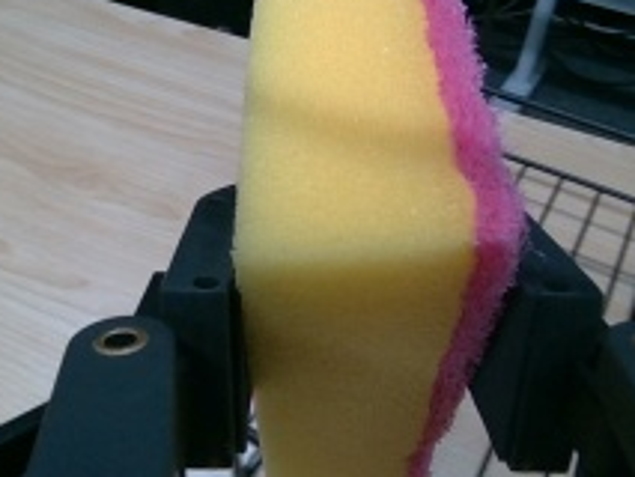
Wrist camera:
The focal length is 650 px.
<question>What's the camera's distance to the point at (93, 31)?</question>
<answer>Estimated at 46.3 centimeters.</answer>
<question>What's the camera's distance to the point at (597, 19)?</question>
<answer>Estimated at 180.8 centimeters.</answer>
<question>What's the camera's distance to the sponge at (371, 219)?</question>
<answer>Estimated at 6.3 centimeters.</answer>
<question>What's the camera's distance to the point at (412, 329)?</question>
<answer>Estimated at 7.0 centimeters.</answer>
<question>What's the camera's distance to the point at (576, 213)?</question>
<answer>Estimated at 34.4 centimeters.</answer>
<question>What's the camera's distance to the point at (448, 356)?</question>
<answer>Estimated at 7.4 centimeters.</answer>
